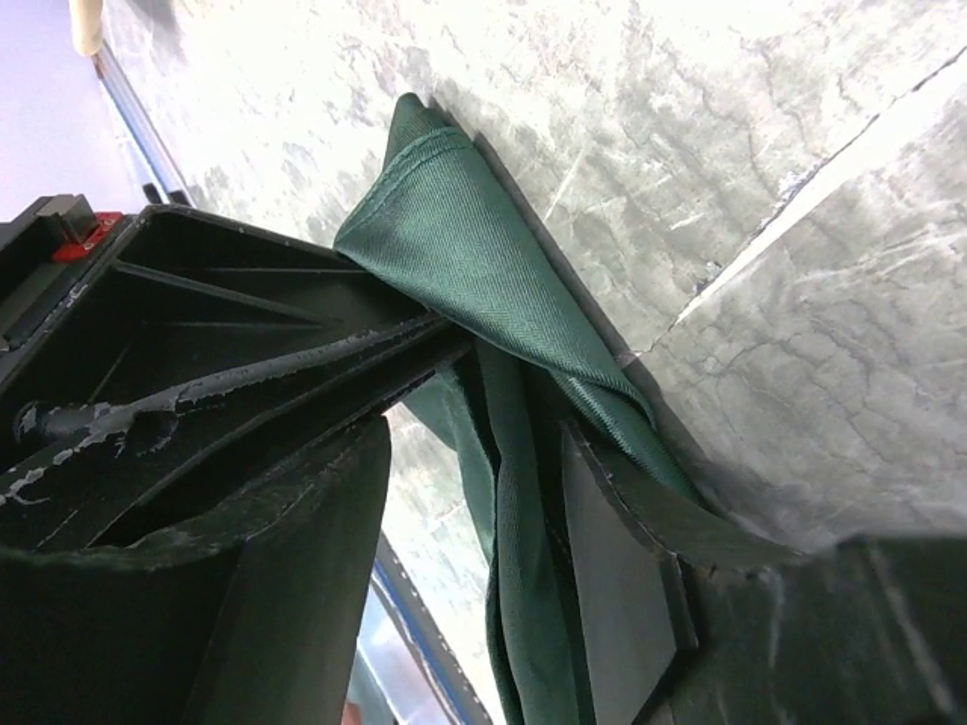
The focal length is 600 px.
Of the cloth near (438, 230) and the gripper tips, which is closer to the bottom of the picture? the gripper tips
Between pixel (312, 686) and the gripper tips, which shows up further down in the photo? pixel (312, 686)
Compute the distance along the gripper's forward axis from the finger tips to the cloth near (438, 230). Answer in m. ~0.03 metres
